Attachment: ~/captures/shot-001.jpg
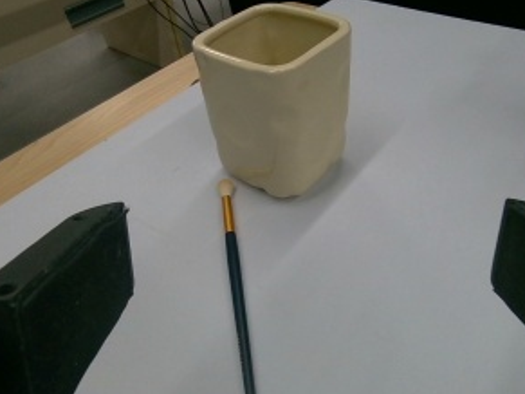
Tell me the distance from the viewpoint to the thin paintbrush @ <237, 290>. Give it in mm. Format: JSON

{"estimate_mm": 239}

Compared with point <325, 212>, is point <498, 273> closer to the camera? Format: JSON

{"estimate": true}

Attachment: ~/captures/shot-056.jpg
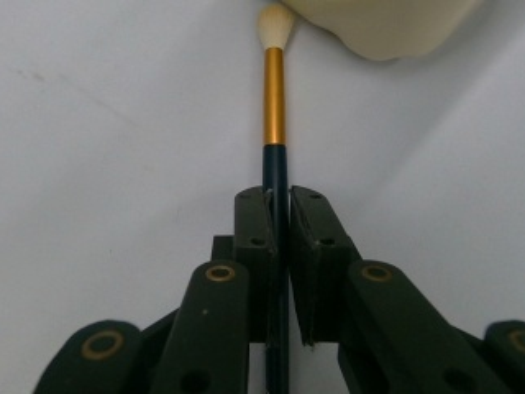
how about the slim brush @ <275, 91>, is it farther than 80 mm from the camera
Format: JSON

{"estimate": true}

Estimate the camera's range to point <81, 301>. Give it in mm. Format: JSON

{"estimate_mm": 109}

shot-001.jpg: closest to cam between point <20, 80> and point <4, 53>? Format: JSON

{"estimate": "point <4, 53>"}

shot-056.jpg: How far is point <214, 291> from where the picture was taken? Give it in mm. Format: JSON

{"estimate_mm": 64}

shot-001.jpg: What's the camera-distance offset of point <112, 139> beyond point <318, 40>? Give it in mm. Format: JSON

{"estimate_mm": 102}

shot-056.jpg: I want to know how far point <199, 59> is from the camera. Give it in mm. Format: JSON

{"estimate_mm": 129}

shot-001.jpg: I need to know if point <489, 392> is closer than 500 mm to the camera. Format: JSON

{"estimate": true}

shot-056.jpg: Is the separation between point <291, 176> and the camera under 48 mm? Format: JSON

{"estimate": false}

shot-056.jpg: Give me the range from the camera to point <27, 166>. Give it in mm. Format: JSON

{"estimate_mm": 120}

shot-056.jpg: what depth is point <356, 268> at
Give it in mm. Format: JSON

{"estimate_mm": 72}

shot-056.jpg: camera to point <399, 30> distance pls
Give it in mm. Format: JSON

{"estimate_mm": 105}

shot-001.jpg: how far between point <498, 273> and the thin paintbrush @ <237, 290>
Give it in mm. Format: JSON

{"estimate_mm": 176}

